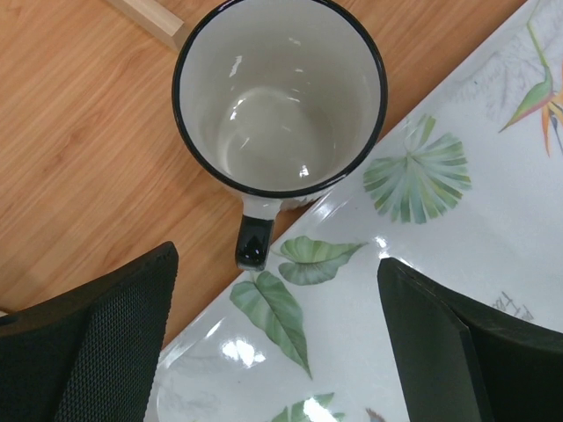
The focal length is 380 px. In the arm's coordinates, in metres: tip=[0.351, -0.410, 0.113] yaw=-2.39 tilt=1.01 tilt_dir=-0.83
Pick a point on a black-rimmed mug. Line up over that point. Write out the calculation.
Black-rimmed mug: at (281, 91)
Going straight down, the gripper lands at: (277, 263)
Offset right in the image ≈ 0.001 m
Offset up in the image ≈ 0.104 m
Image right, in the arm's axes = (cos(yaw), sin(yaw)) = (cos(-2.39), sin(-2.39)) = (-0.731, -0.683)
Image up, in the arm's axes = (-sin(yaw), cos(yaw)) = (0.683, -0.731)
Move = offset right × image right + offset up × image up = 0.001 × (-0.731, -0.683) + 0.104 × (0.683, -0.731) = (0.070, -0.077) m
Target = tip + move = (0.351, -0.410) + (0.070, -0.077) = (0.421, -0.487) m
Length of the move = √(0.070² + (-0.077)²) = 0.104 m
Already lined up (within 0.02 m)? 0.104 ≥ 0.02, so no
